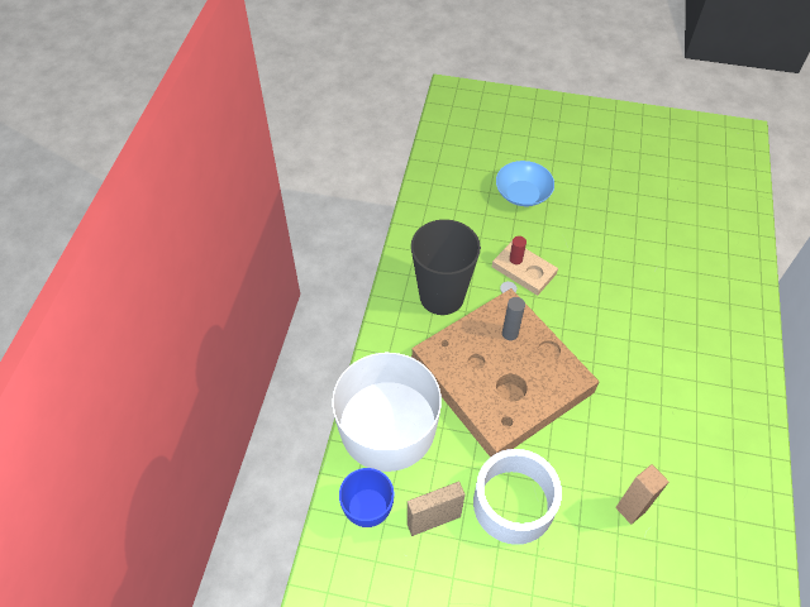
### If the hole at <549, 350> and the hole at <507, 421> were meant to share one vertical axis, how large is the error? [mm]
~112 mm

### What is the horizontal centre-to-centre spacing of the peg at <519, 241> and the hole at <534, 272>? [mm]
~32 mm

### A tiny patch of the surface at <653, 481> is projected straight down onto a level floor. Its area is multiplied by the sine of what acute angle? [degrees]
~90 deg

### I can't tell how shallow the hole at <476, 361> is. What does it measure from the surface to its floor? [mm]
~9 mm

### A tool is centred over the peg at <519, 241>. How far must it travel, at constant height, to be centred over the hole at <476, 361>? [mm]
~179 mm

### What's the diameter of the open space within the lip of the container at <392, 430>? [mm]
~119 mm

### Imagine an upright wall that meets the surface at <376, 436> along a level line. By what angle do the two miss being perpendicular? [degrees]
~0 deg

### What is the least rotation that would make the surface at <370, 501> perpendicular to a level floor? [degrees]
~90 deg

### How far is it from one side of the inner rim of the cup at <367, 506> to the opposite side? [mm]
~55 mm

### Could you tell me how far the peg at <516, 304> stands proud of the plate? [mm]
~66 mm

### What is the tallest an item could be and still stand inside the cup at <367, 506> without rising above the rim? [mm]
~42 mm

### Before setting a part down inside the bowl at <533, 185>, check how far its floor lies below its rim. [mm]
~23 mm

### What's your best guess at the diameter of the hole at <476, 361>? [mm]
~21 mm

